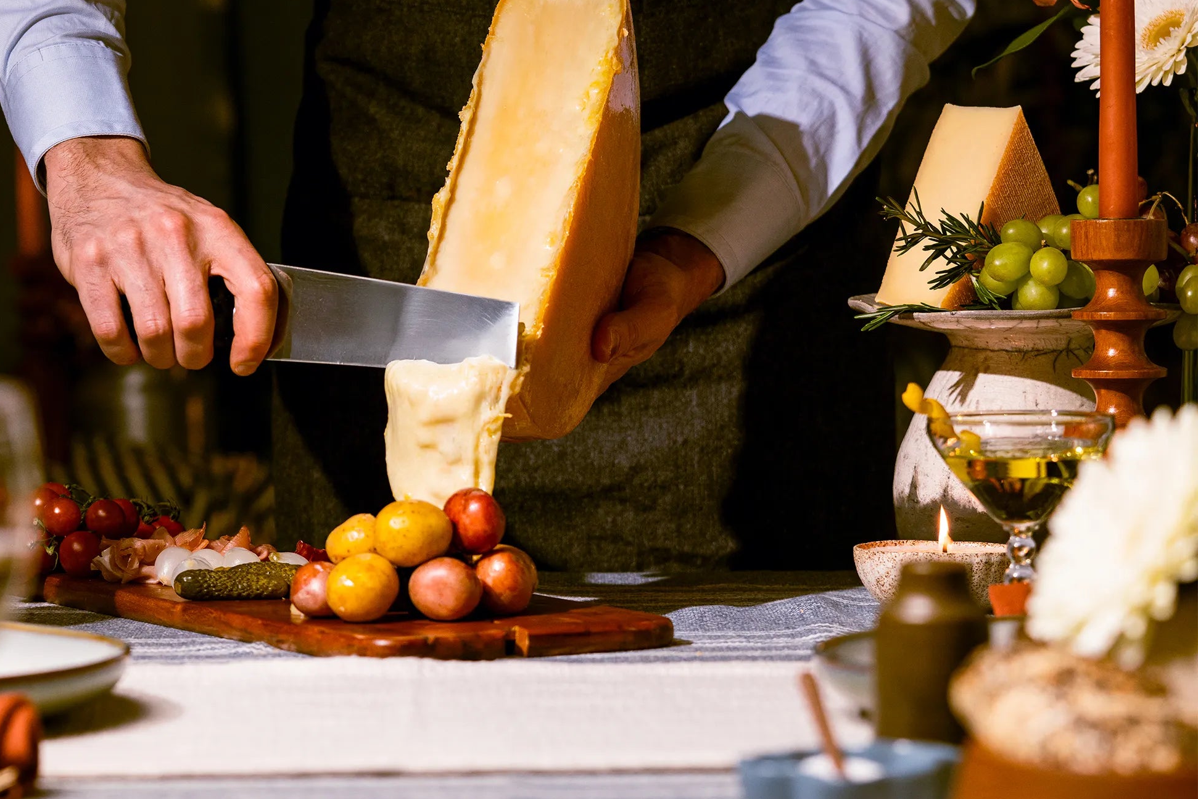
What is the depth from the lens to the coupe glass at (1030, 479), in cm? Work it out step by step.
Edges: (928, 429), (1114, 429)
True span across the view: about 9.0 cm
Span in the image = 1114 - 928 = 186 px
Focal length: about 3600 px
Depth = focal length * true span / span in the image = 3600 * 9.0 / 186 = 174.2 cm
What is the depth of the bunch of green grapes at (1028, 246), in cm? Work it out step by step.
Edges: (1083, 187), (1083, 304)
True span across the view: about 6.2 cm
Span in the image = 304 - 187 = 117 px
Depth = focal length * true span / span in the image = 3600 * 6.2 / 117 = 190.8 cm
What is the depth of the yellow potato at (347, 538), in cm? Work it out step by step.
Edges: (325, 545), (375, 544)
True span across the view: about 2.6 cm
Span in the image = sqrt((375 - 325)^2 + (545 - 544)^2) = 50 px
Depth = focal length * true span / span in the image = 3600 * 2.6 / 50 = 187.2 cm
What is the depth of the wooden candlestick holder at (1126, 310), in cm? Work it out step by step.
Edges: (1119, 219), (1122, 428)
True span across the view: about 10.6 cm
Span in the image = sqrt((1122 - 1119)^2 + (428 - 219)^2) = 209 px
Depth = focal length * true span / span in the image = 3600 * 10.6 / 209 = 182.6 cm
